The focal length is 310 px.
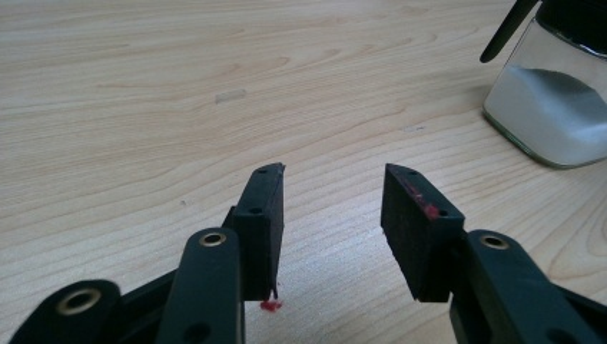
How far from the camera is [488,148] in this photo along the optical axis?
0.657 ft

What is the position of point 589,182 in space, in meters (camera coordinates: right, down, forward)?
(0.171, 0.006, 0.185)

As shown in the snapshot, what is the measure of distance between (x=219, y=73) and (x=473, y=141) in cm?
18.5

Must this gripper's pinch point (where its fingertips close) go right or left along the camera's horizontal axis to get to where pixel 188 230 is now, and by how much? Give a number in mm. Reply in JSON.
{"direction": "left", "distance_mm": 62}

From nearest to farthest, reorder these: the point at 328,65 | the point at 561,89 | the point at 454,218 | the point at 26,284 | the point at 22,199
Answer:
the point at 454,218
the point at 26,284
the point at 22,199
the point at 561,89
the point at 328,65

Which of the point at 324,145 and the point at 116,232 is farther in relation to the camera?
the point at 324,145

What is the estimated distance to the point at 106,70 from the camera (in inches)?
8.81

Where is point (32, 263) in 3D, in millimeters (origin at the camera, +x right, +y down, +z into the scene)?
(-110, 37, 125)

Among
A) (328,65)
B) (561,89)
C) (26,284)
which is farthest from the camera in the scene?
(328,65)

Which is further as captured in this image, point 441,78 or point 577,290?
point 441,78

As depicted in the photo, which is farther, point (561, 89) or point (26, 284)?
point (561, 89)

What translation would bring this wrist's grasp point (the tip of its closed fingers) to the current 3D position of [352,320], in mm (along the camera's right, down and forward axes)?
(9, 50, 7)

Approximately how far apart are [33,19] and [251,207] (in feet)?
1.068

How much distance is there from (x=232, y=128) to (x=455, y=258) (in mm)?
153

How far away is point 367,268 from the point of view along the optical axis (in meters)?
0.136

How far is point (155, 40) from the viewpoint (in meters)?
0.261

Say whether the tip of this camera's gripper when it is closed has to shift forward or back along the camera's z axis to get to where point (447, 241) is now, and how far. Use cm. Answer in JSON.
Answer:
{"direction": "back", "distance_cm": 4.2}

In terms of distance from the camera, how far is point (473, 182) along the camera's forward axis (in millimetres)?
177

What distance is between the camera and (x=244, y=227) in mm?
73

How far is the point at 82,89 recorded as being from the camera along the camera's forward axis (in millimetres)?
206

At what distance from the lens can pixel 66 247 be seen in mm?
131

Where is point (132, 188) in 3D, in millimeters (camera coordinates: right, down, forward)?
(-86, 8, 155)

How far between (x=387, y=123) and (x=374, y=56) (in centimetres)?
9.6

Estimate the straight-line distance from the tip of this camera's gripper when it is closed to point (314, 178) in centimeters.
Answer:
5.6

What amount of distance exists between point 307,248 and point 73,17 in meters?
0.304

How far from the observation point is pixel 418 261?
0.252ft

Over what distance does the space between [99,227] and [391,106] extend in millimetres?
190
